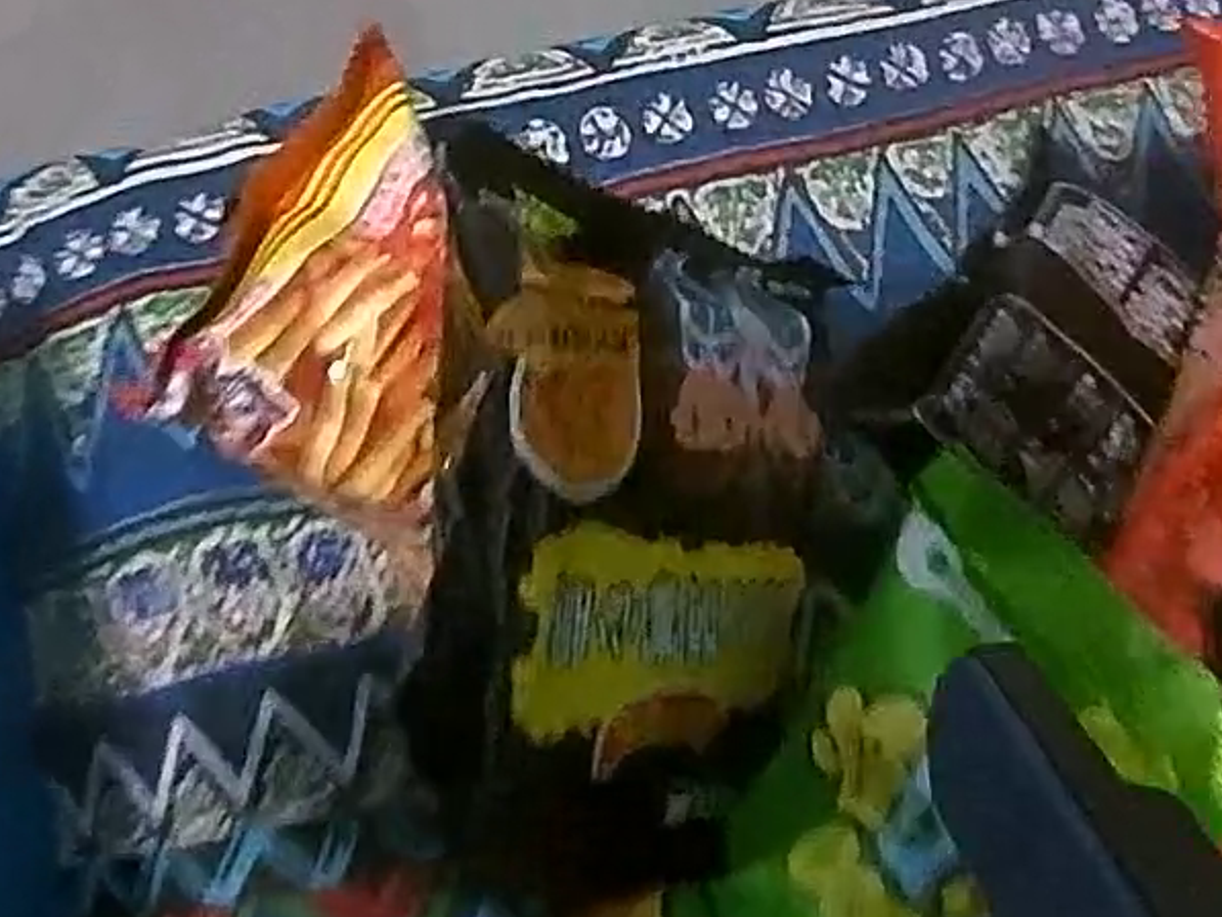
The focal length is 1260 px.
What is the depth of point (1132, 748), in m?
0.159
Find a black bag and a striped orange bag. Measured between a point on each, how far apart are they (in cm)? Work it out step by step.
Black bag: pixel (623, 539), depth ≈ 17.5 cm
Striped orange bag: pixel (336, 293), depth ≈ 19.5 cm
Gap across the image ≈ 5.5 cm
Depth gap = 19.5 − 17.5 = 2.0 cm
Distance = √(gap across the image² + depth gap²) = √(5.5² + 2.0²) = 5.9 cm
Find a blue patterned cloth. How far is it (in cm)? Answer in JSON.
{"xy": [232, 621], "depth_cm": 22.1}
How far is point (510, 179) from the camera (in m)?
0.180
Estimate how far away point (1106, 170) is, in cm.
25.9
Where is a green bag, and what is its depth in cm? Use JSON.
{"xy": [866, 803], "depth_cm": 15.6}
